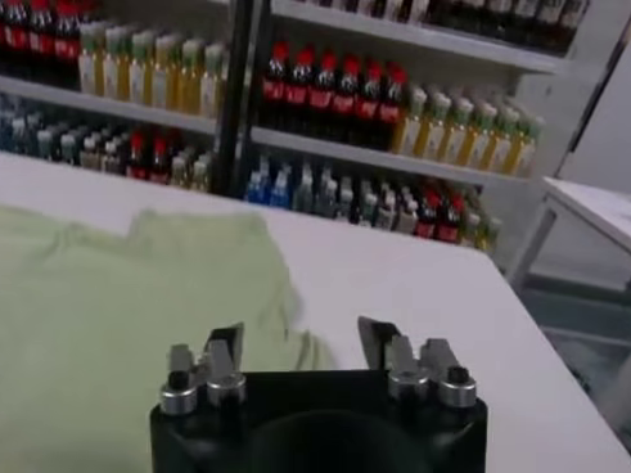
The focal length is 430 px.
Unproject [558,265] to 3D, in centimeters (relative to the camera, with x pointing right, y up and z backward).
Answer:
(125.6, -15.1, -226.2)

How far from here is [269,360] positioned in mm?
364

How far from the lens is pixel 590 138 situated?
187.8cm

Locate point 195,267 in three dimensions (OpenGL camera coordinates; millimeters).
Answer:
(-132, -35, -462)

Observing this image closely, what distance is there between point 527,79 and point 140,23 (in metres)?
1.37

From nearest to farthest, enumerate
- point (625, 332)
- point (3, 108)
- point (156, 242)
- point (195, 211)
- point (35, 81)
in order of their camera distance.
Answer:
point (156, 242) → point (195, 211) → point (35, 81) → point (3, 108) → point (625, 332)

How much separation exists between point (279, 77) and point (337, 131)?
0.24 m

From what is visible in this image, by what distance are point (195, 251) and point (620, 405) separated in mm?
923

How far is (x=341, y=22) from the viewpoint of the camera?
3.892ft

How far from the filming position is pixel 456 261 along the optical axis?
0.61m

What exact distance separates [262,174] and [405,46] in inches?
26.49

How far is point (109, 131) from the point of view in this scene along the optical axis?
4.743ft

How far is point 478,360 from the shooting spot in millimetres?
431

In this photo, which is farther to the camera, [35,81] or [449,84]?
[449,84]

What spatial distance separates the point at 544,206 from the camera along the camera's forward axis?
1.22 metres

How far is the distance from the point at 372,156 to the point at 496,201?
0.63 meters

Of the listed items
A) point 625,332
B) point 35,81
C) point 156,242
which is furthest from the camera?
point 625,332

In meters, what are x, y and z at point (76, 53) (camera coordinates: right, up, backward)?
(-0.706, 0.540, -1.220)

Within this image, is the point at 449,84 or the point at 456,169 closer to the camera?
the point at 456,169

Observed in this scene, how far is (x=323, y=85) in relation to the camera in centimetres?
127.5

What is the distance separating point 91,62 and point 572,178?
196.9cm

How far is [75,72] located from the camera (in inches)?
49.58

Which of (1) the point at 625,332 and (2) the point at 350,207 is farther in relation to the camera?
(1) the point at 625,332
